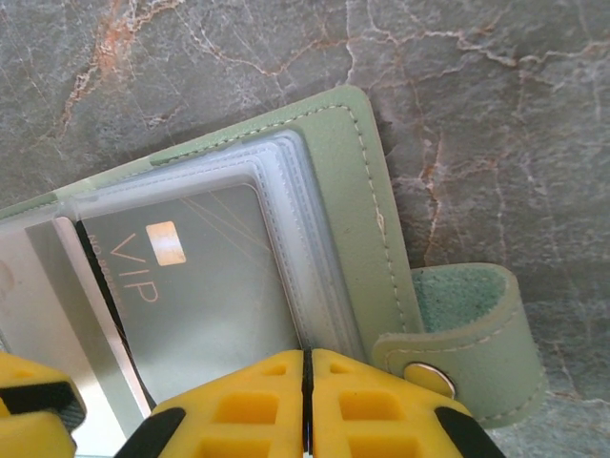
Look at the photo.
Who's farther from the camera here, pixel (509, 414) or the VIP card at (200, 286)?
Of the pair pixel (509, 414) and the VIP card at (200, 286), the one farther out is the VIP card at (200, 286).
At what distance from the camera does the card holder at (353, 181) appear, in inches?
From the lens, the card holder at (353, 181) is about 3.1 in away.
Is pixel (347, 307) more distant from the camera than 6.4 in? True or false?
False
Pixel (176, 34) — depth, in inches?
The range from the camera to pixel (176, 34) is 3.4 in.
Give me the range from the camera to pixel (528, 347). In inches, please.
Pixel (528, 347) lies at roughly 2.9 in from the camera.
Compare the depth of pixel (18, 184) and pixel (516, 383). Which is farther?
Comparing pixel (516, 383) and pixel (18, 184), the more distant object is pixel (18, 184).
